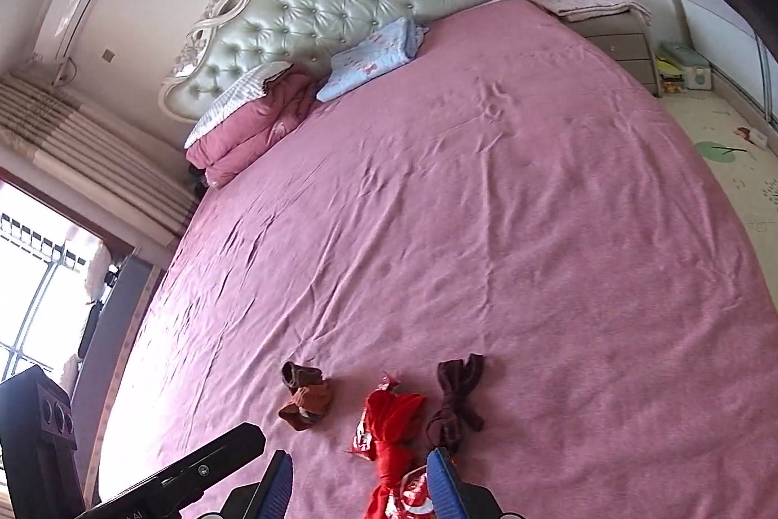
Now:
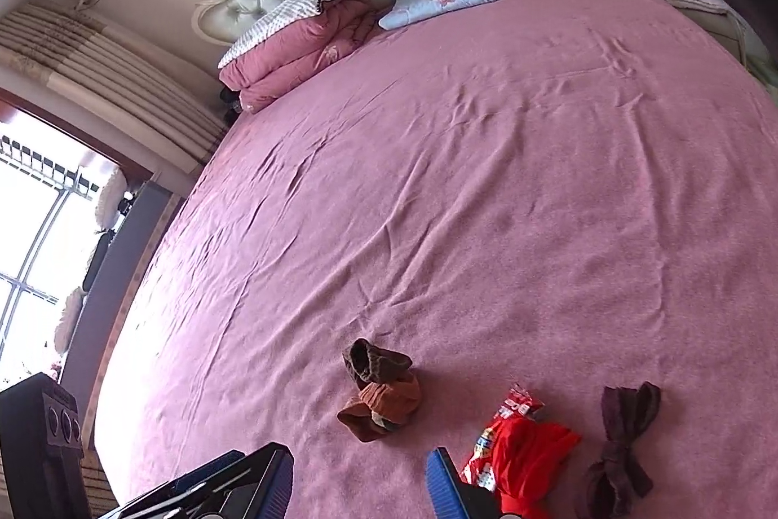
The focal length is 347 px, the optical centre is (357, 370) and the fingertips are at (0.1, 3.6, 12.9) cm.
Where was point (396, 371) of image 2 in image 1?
[310, 378]
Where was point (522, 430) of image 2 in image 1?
[381, 399]
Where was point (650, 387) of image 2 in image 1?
[473, 356]
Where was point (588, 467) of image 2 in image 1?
[432, 417]
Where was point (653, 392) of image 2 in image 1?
[473, 358]
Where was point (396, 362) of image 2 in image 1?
[309, 372]
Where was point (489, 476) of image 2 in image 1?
[368, 434]
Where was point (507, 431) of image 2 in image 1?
[371, 401]
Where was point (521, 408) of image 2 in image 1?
[383, 386]
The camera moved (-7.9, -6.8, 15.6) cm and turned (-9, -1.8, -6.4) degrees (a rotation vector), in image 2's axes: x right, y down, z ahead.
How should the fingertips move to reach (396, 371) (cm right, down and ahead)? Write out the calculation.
Match in image 1: (310, 378)
Lens distortion: small
Corrected for the turn = (310, 378) rotated by (9, 1.8, 6.4) degrees = (323, 319)
Parallax in x = 323 - 396 = -73 px
Pixels from centre = 323 - 357 = -34 px
Depth = (focal length * move right - pixels from centre * move ahead) / parallax = (347 * (-7.9) - (-34) * 15.6) / (-73) = (-2741.3 - (-530.4)) / (-73) = -2210.9 / (-73) = 30.3 cm
Right of the camera = (x - centre x) * depth / focal length = (396 - 357) * 30.3 / 347 = 3.4 cm
Down from the camera = (y - centre y) * depth / focal length = (371 - 370) * 30.3 / 347 = 0.1 cm
From the fingertips = (right, down, depth) - fingertips = (3.4, 0.1, 30.3) - (0.1, 3.6, 12.9) = (3.3, -3.5, 17.4) cm
Would the fingertips close on that exact spot? no
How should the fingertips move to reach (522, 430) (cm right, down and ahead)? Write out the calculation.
Match in image 1: (381, 399)
Lens distortion: too large to triangulate
Depth by eye ≈ 21.8 cm
Right of the camera ≈ 11.4 cm
Down from the camera ≈ 4.2 cm
From the fingertips = (right, down, depth) - fingertips = (11.4, 4.2, 21.8) - (0.1, 3.6, 12.9) = (11.3, 0.6, 8.9) cm
Would the fingertips close on that exact spot? no
